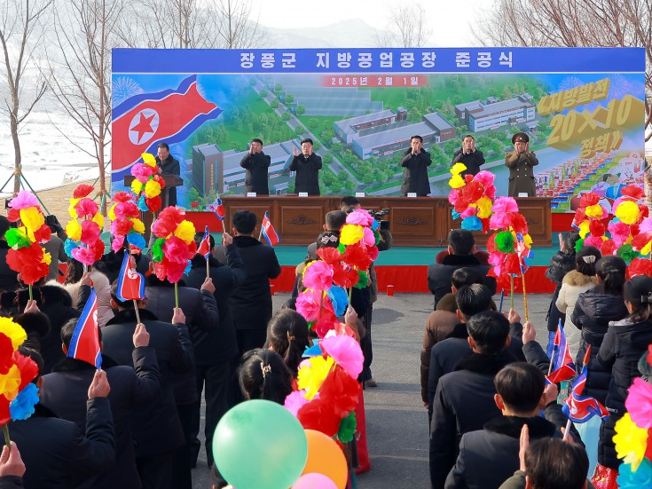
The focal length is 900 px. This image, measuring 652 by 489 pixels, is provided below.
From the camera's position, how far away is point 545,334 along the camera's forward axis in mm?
9145

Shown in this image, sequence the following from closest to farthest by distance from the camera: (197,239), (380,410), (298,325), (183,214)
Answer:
1. (298,325)
2. (183,214)
3. (380,410)
4. (197,239)

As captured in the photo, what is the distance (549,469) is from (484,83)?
14368 mm

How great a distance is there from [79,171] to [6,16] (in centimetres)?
1400

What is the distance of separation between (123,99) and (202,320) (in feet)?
37.7

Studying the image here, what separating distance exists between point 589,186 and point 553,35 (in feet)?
35.4

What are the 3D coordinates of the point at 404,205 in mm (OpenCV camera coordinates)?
(1179, -589, 13590)

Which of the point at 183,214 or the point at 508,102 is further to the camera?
the point at 508,102

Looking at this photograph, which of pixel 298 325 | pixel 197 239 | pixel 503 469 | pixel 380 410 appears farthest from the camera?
pixel 197 239

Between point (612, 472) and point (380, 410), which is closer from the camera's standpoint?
point (612, 472)

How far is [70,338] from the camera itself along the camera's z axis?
13.3 ft

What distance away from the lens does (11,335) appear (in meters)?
3.04

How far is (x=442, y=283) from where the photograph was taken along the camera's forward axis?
19.5 feet

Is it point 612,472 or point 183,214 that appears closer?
point 612,472

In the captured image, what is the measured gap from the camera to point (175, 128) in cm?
1632

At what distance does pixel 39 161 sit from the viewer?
192 ft

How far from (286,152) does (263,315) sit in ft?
33.8

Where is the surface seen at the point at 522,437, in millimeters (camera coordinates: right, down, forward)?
(643, 632, 2918)

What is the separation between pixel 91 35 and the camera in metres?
19.8

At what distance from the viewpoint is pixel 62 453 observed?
3134 millimetres

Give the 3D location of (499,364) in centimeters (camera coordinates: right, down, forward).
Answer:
(74, 51, 378)

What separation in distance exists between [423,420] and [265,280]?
1546mm

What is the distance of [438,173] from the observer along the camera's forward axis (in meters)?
16.5
